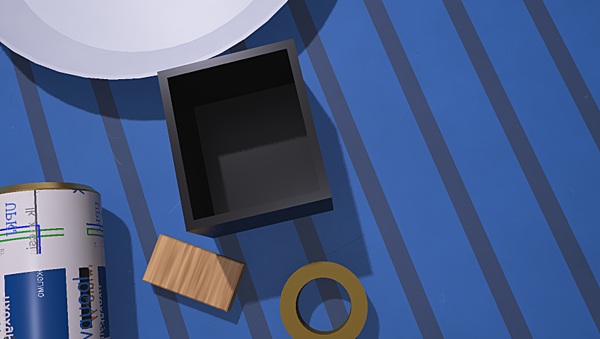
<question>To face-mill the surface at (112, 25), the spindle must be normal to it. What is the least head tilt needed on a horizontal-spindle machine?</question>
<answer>90°</answer>
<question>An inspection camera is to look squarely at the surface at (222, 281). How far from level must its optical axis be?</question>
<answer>90°</answer>
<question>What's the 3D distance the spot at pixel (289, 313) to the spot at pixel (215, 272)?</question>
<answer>2.0 inches</answer>
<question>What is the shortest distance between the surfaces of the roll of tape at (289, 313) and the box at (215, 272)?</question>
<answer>1.1 inches</answer>
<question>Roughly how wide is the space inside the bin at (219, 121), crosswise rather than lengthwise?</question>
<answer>2.7 inches</answer>
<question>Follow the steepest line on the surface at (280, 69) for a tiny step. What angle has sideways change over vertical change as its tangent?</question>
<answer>0°</answer>
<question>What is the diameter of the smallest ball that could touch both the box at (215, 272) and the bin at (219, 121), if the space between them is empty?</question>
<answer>0.3 inches</answer>
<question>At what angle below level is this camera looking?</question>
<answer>78°</answer>
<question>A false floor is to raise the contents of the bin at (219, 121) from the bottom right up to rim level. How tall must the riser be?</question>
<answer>2.2 inches</answer>
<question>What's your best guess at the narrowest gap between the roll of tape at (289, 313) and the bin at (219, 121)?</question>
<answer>1.1 inches</answer>
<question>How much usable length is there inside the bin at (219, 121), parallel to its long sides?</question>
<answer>3.2 inches</answer>
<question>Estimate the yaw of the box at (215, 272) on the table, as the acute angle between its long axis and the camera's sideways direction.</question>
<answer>19°</answer>
